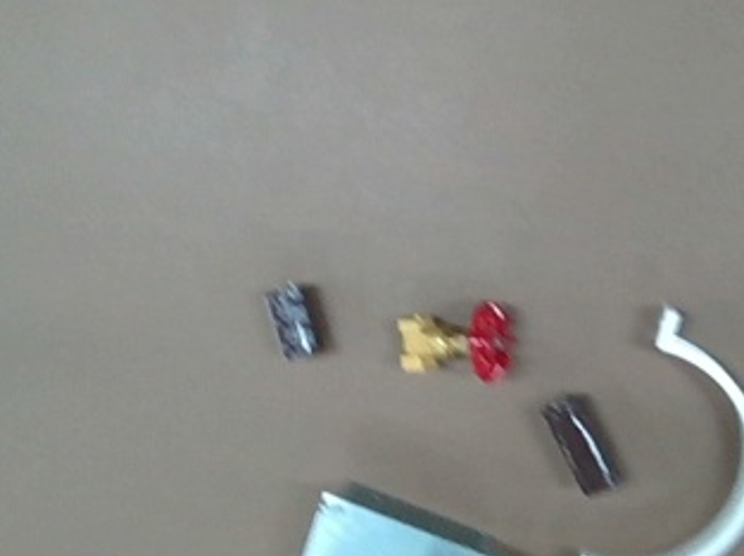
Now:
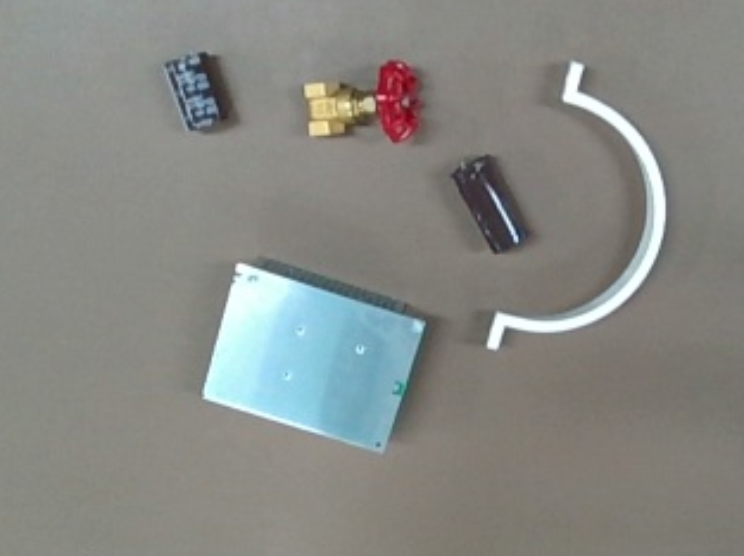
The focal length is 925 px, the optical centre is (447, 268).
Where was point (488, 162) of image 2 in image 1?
[580, 401]
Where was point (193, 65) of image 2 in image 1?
[292, 297]
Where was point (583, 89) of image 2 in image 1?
[679, 333]
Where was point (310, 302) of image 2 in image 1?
[394, 537]
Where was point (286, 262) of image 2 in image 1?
[372, 488]
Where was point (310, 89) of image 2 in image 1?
[404, 323]
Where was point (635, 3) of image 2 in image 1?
[734, 250]
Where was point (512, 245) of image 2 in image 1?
[602, 486]
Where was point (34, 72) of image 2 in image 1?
[143, 293]
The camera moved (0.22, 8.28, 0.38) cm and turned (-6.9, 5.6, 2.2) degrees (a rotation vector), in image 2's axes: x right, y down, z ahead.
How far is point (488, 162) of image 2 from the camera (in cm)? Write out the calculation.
In image 1: (580, 401)
Lens distortion: small
Corrected for the turn = (580, 401) rotated by (6.9, -5.6, -2.2) degrees = (491, 285)
Disparity in y = 285 − 162 = 123 px
Pixels from centre = 285 − 268 = 17 px
Depth = (focal length × move down − pixels from centre × move ahead) ÷ disparity = (925 × 8.28 − 17 × 0.38) ÷ 123 = (7659 − 6.46) ÷ 123 = 7652.54 ÷ 123 = 62.2 cm
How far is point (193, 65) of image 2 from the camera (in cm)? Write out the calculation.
In image 1: (292, 297)
Lens distortion: small
Corrected for the turn = (292, 297) rotated by (6.9, -5.6, -2.2) degrees = (196, 193)
Disparity in y = 193 − 65 = 128 px
Pixels from centre = 193 − 268 = -75 px
Depth = (focal length × move down − pixels from centre × move ahead) ÷ disparity = (925 × 8.28 − (-75) × 0.38) ÷ 128 = (7659 − (-28.5)) ÷ 128 = 7687.5 ÷ 128 = 60.1 cm
